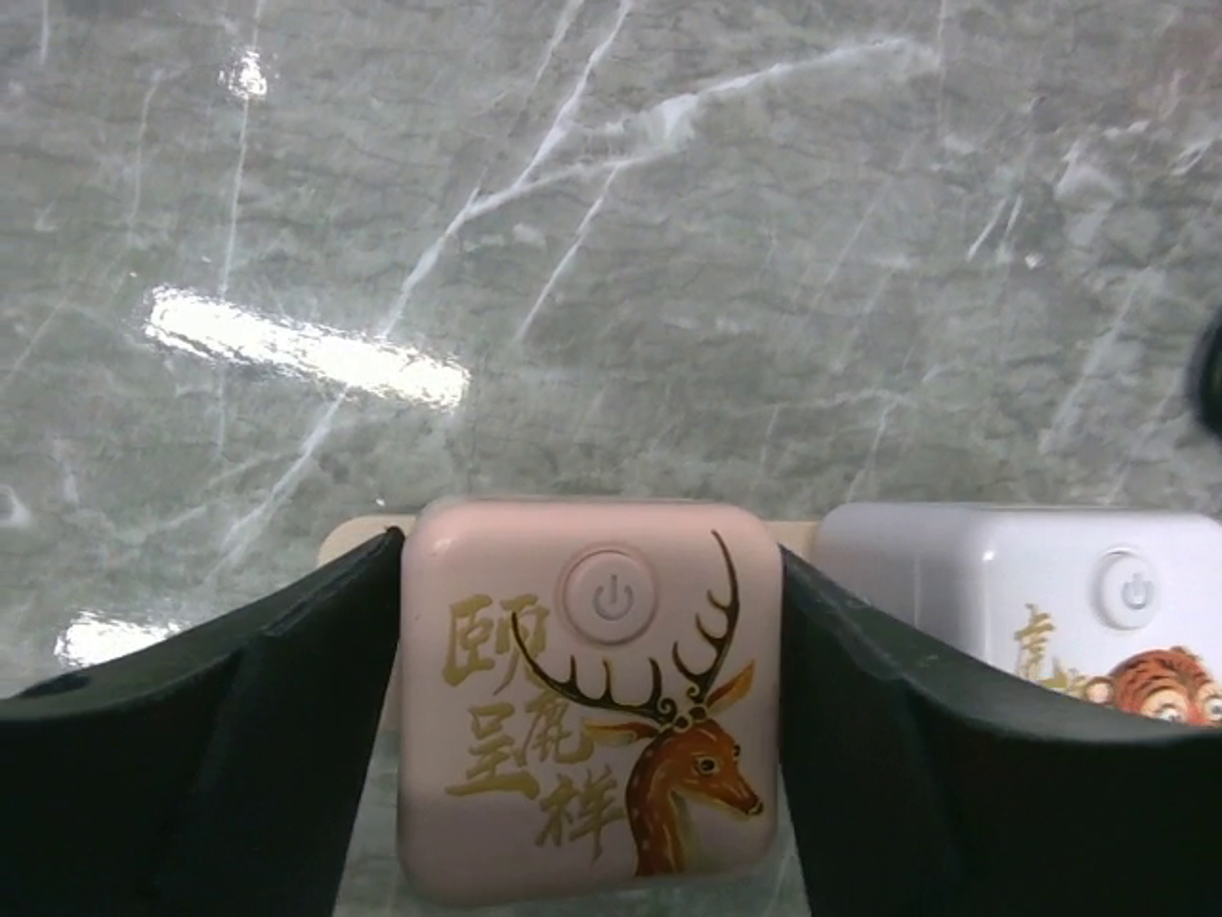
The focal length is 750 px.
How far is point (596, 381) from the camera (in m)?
0.20
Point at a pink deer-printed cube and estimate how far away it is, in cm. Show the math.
Location: (575, 767)
Edges: (400, 702), (778, 702)
Size in pixels = 778 - 400 = 378 px
Actual size ≈ 5.8 cm
Distance from the camera = focal length * actual size / size in pixels = 750 * 5.8 / 378 = 11.5 cm
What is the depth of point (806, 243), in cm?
21.7
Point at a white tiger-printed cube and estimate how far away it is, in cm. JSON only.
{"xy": [1032, 595], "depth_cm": 12.3}
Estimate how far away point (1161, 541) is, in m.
0.13
